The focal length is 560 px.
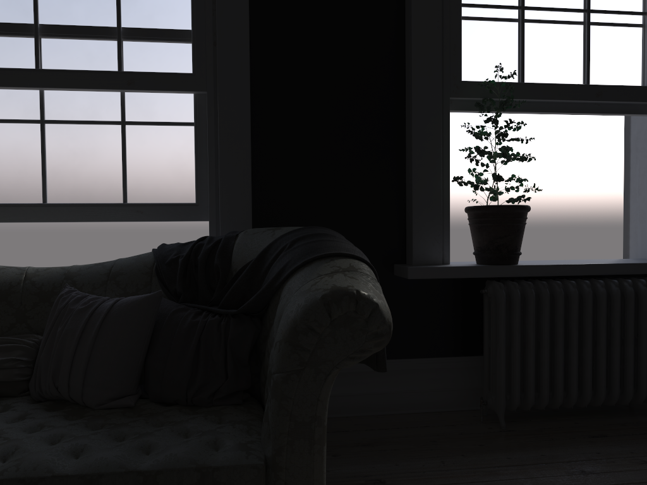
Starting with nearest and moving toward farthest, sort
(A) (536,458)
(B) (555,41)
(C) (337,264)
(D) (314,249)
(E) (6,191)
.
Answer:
(C) (337,264)
(D) (314,249)
(A) (536,458)
(E) (6,191)
(B) (555,41)

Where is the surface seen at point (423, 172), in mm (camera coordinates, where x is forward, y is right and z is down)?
(3276, 582, -477)

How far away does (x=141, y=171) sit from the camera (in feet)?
10.4

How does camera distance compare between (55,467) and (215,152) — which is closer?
(55,467)

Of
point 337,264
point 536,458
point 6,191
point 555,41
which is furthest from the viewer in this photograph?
point 555,41

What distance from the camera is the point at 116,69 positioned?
10.1 ft

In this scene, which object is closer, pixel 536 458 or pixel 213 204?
pixel 536 458

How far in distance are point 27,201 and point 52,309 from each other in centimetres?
102

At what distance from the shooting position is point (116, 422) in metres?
1.95

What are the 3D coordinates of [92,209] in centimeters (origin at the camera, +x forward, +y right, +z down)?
(311, -128, -25)

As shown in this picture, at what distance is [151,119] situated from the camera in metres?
3.16

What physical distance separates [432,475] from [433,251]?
4.21ft

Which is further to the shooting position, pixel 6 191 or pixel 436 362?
pixel 436 362

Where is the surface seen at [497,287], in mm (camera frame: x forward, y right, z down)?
(3151, 979, 188)

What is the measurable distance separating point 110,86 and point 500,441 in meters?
2.83

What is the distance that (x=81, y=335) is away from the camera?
2.19 meters

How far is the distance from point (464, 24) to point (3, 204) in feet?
9.26

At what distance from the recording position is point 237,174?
3.13m

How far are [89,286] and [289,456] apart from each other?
1.38 metres

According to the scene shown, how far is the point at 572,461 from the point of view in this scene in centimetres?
269

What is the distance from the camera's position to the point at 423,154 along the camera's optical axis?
3273 mm

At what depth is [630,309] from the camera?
10.6 feet

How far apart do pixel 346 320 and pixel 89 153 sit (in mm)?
2137
